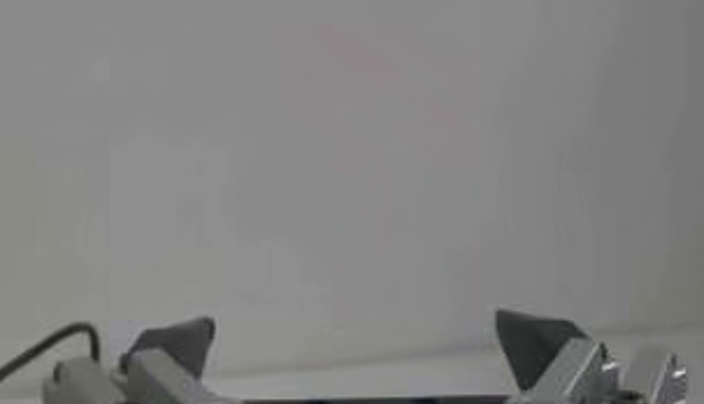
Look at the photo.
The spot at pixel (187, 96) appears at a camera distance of 56.4 cm.
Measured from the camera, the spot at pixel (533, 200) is 58.8 cm away.
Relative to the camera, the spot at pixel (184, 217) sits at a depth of 57.8 cm.
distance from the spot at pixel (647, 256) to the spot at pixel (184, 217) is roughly 35.8 cm
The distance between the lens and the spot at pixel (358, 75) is 56.7 cm.
